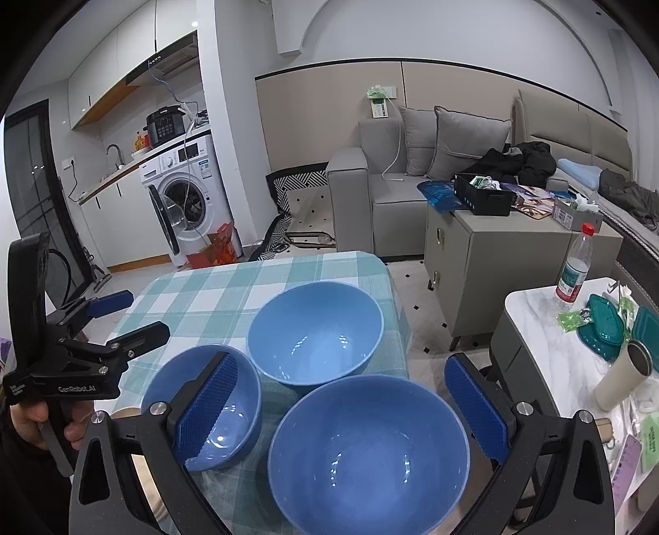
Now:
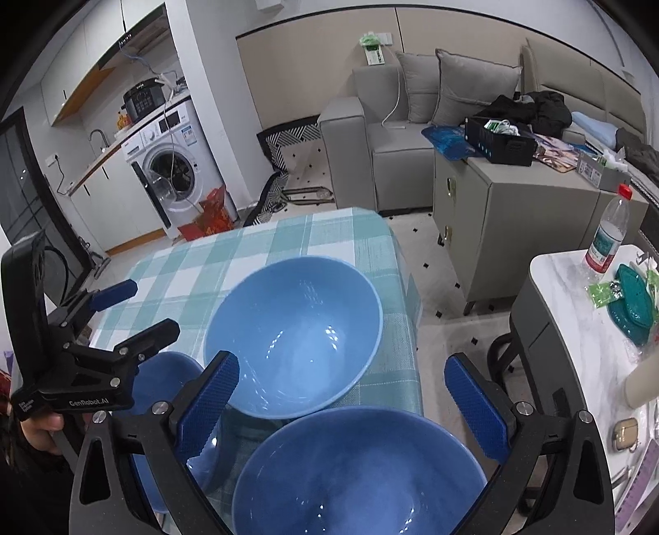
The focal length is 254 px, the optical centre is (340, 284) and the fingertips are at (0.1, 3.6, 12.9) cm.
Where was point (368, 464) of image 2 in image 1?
[373, 428]
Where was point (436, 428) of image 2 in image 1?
[433, 397]
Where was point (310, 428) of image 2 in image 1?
[325, 396]
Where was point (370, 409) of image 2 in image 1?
[375, 376]
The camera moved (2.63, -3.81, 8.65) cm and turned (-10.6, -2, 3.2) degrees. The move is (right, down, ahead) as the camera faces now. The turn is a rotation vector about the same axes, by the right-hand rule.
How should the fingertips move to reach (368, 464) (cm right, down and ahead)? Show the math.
Match in image 1: (373, 428)
Lens distortion: too large to triangulate
Depth ≈ 15.9 cm
Right of the camera ≈ 2.2 cm
Down from the camera ≈ 14.0 cm
Offset = (right, down, depth) − fingertips = (2.2, 14.0, 15.9) − (0.1, 3.6, 12.9) = (2.1, 10.4, 3.0) cm
Between the fingers? no
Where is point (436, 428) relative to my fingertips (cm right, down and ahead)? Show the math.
Match in image 1: (433, 397)
Lens distortion: too large to triangulate
Depth ≈ 12.8 cm
Right of the camera ≈ 5.8 cm
Down from the camera ≈ 8.8 cm
Offset = (right, down, depth) − fingertips = (5.8, 8.8, 12.8) − (0.1, 3.6, 12.9) = (5.7, 5.2, -0.1) cm
Between the fingers? no
